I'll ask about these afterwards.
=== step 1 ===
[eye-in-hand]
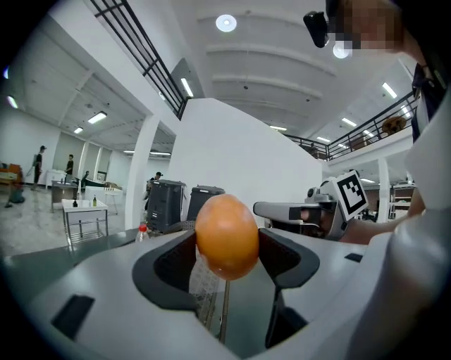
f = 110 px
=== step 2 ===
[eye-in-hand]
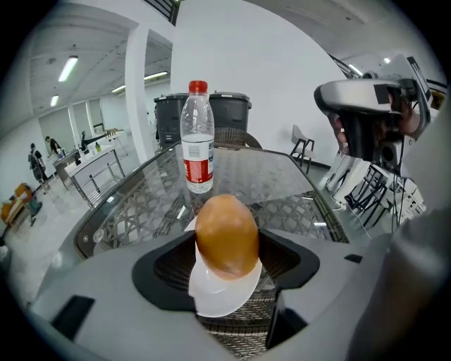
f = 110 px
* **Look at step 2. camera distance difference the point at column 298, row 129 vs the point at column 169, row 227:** 132 centimetres
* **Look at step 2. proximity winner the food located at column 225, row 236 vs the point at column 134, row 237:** the food located at column 225, row 236
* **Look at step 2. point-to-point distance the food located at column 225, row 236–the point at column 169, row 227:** 15 centimetres
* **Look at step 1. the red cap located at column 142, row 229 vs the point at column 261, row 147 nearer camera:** the red cap located at column 142, row 229
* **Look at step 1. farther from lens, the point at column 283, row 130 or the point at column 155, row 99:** the point at column 283, row 130
